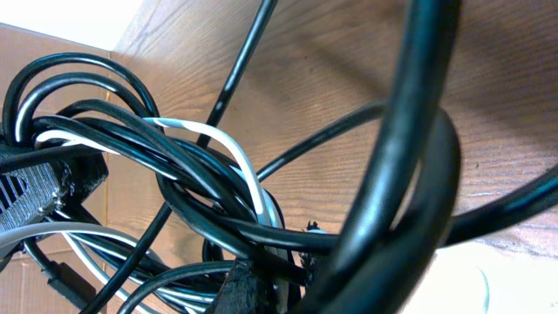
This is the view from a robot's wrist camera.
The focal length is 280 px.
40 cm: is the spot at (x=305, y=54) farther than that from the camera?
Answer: No.
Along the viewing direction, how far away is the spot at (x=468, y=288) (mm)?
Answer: 165 mm.
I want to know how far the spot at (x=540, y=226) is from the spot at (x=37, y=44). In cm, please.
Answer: 107.8 cm.
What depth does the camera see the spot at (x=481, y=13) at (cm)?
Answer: 16.4 cm.
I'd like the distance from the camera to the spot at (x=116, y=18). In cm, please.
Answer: 75.1 cm.
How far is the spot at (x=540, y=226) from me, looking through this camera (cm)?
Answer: 14.4 cm.
